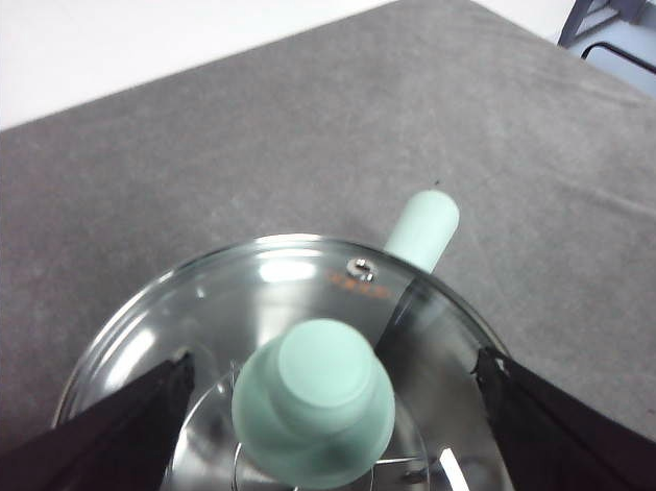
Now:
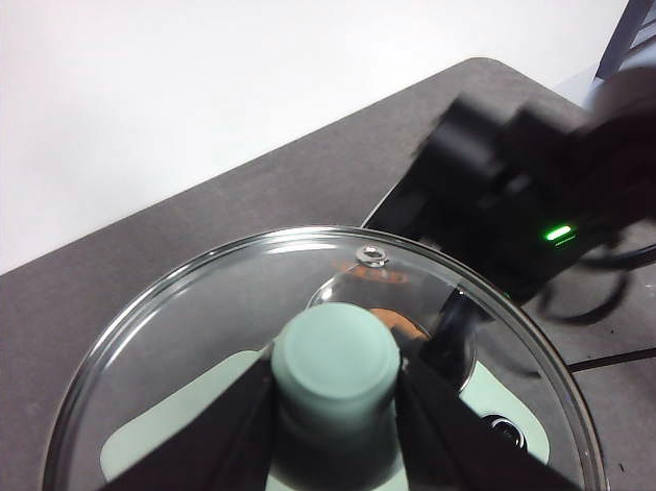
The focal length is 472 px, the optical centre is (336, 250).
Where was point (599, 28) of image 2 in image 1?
out of view
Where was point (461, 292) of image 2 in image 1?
moved
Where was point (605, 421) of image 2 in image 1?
out of view
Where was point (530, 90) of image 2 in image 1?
[507, 31]
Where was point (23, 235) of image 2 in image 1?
out of view
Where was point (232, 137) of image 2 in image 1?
[53, 46]
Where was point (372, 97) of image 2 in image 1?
[297, 21]
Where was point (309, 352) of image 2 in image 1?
moved
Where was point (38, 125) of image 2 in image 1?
out of view
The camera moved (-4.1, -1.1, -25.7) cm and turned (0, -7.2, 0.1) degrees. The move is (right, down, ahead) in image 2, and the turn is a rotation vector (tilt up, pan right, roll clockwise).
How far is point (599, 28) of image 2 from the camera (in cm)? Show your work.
Same point in image 1: out of view, so can't triangulate
Depth by eye ≈ 127.2 cm
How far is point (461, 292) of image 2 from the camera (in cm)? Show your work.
Same point in image 1: it moved, so can't triangulate
Depth by eye ≈ 17.8 cm
